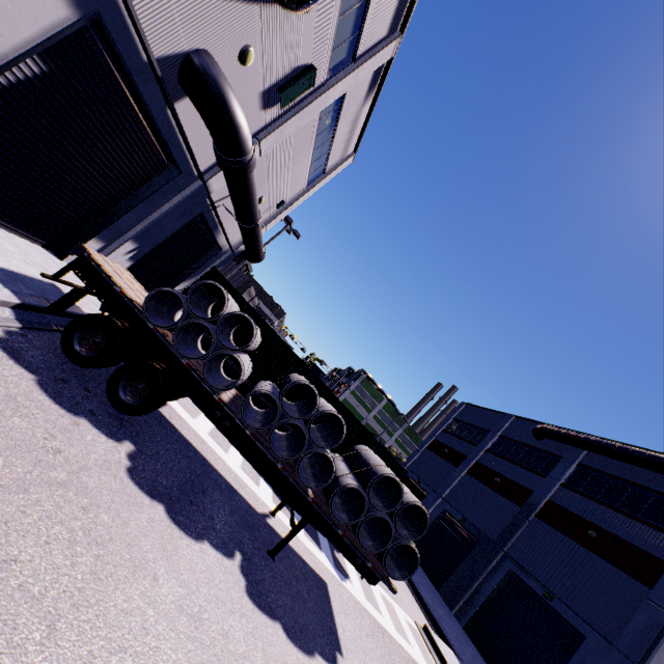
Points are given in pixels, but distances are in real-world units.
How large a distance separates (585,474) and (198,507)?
25.0 metres

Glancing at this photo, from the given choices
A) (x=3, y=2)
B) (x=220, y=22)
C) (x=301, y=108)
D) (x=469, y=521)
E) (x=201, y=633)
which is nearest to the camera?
(x=201, y=633)

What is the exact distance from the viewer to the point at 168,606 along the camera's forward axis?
4.07 m

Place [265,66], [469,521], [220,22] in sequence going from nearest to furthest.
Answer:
[220,22]
[265,66]
[469,521]

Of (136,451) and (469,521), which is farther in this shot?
(469,521)

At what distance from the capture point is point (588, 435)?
76.3 feet

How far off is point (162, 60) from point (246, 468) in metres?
10.6

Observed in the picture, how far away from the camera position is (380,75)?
1523cm

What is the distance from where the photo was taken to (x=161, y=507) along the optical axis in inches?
212

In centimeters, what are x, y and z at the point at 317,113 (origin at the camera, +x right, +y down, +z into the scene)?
(-59, -915, 1391)

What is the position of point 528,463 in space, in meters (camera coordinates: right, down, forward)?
(15.09, 10.07, 25.48)

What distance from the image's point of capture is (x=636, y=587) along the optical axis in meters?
15.3

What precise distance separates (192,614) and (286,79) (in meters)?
13.3

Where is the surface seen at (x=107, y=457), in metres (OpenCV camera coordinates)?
(-3.55, 1.98, 5.25)

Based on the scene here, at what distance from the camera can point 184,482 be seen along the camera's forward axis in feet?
21.5

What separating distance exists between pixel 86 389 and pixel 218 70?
25.1ft

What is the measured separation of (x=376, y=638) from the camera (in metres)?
8.55

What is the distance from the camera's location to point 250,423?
279 inches

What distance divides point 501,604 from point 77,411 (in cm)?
2431

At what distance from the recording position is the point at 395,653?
889 centimetres

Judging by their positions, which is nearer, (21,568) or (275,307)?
(21,568)

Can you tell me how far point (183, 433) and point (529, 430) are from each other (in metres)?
29.0
